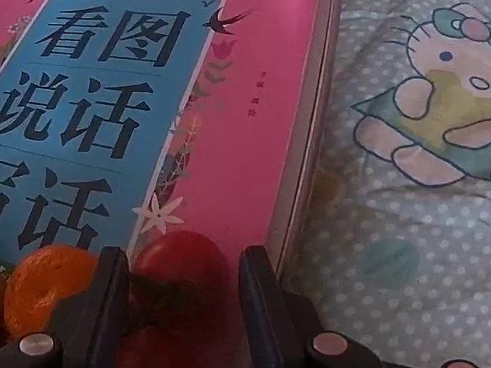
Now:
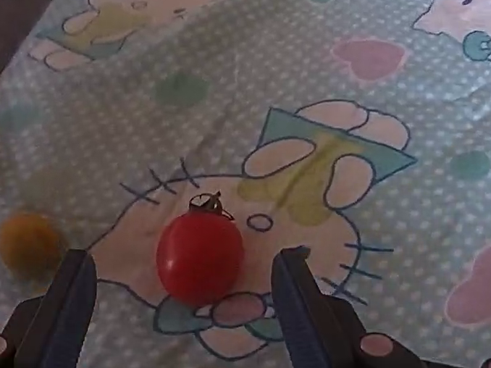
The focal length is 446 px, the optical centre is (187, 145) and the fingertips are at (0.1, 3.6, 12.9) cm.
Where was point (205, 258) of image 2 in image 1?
out of view
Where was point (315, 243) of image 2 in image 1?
out of view
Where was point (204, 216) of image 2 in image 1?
out of view
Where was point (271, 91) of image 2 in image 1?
out of view
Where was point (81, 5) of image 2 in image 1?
[403, 66]
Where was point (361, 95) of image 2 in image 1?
out of view
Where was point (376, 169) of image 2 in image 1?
out of view
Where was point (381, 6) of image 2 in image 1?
out of view
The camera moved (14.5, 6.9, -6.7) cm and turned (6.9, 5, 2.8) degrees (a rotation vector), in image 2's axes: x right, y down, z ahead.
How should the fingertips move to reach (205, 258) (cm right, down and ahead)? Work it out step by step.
Same point in image 1: out of view, so can't triangulate
Depth ≈ 13.6 cm
Right of the camera = (x - centre x) * depth / focal length = (205 - 187) * 13.6 / 446 = 0.5 cm
Down from the camera = (y - centre y) * depth / focal length = (258 - 145) * 13.6 / 446 = 3.4 cm
From the fingertips = (right, down, depth) - fingertips = (0.5, 3.4, 13.6) - (0.1, 3.6, 12.9) = (0.4, -0.2, 0.7) cm
Between the fingers? maybe
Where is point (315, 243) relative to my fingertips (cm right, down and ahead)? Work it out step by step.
Same point in image 1: out of view, so can't triangulate
Depth ≈ 14.8 cm
Right of the camera ≈ 4.5 cm
Down from the camera ≈ 3.4 cm
From the fingertips = (right, down, depth) - fingertips = (4.5, 3.4, 14.8) - (0.1, 3.6, 12.9) = (4.4, -0.2, 1.9) cm
Between the fingers? no
